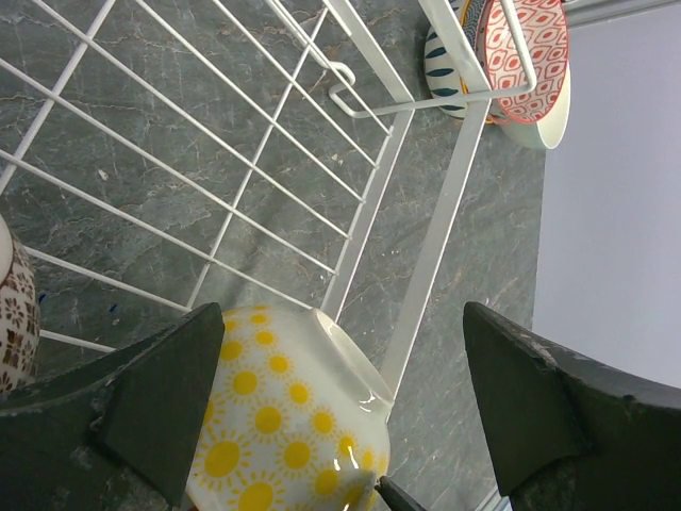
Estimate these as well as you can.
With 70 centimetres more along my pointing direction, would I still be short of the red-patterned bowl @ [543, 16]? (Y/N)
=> N.
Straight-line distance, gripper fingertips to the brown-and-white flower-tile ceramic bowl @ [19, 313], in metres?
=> 0.091 metres.
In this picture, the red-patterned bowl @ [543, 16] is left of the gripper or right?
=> Right.
